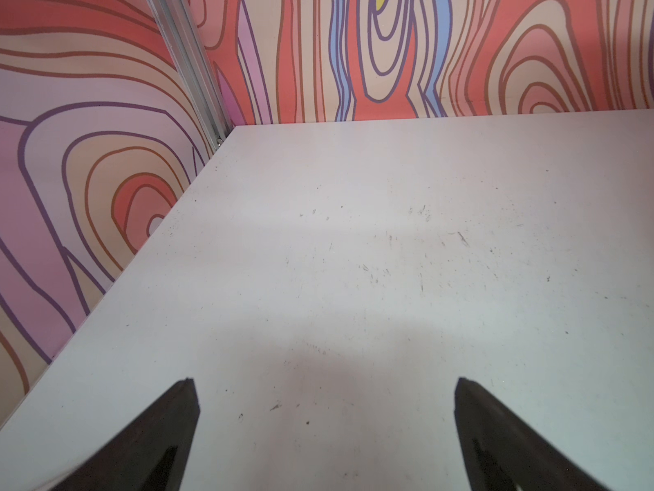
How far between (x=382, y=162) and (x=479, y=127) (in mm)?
134

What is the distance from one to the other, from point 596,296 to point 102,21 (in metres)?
0.51

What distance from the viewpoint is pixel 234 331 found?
20.4cm

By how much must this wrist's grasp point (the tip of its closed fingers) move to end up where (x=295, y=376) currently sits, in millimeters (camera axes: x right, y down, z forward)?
(-19, 30, 82)

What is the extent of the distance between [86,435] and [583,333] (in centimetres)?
31.7

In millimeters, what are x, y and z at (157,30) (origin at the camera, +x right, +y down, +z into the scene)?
(-224, -266, 355)

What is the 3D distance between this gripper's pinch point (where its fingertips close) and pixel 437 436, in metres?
0.09

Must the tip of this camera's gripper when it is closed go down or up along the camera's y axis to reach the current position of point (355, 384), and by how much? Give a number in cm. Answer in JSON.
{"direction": "down", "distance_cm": 3.1}

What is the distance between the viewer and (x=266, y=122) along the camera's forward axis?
0.46 meters

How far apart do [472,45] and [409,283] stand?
1.023ft

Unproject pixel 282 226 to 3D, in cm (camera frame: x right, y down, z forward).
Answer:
(-4.4, -1.7, 27.1)

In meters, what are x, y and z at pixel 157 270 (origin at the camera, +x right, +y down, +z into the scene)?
(-0.158, 0.022, 0.254)

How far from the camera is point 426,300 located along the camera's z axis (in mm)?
201

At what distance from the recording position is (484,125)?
342 millimetres

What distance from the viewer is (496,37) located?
1.082 feet

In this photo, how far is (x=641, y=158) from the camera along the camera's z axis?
269mm

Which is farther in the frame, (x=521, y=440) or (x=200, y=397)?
(x=200, y=397)

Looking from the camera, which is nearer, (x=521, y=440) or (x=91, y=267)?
(x=521, y=440)

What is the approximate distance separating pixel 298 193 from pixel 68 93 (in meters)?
0.24

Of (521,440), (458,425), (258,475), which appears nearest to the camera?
(521,440)

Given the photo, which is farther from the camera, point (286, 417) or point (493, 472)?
point (286, 417)

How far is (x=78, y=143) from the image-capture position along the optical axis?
10.77 inches

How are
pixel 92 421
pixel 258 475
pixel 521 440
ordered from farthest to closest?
1. pixel 92 421
2. pixel 258 475
3. pixel 521 440

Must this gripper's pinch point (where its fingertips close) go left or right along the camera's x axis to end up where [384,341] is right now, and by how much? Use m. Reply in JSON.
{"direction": "right", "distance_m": 0.040}

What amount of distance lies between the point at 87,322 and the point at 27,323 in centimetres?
7.2

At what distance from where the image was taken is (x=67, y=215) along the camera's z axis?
26.9cm

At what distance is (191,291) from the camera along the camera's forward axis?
23.4cm
